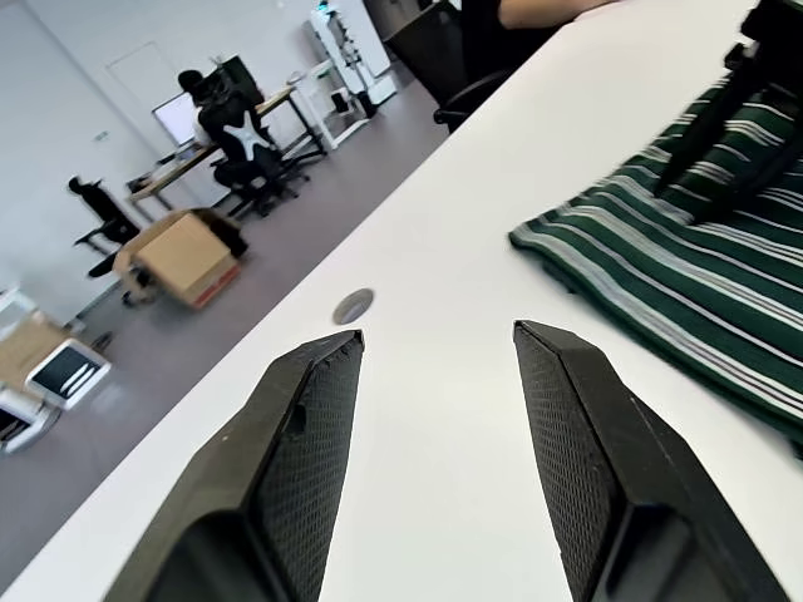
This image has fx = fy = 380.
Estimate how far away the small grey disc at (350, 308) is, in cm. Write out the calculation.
Actual size: about 5.9 cm
Opposite edges: (335, 324), (371, 288)
Apparent size = sqrt((371 - 335)^2 + (324 - 288)^2) = 51 px
Distance from the camera = focal length * actual size / apparent size = 380 * 5.9 / 51 = 44.0 cm
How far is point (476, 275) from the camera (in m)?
0.372
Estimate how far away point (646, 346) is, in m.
0.243
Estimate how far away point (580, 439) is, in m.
0.061
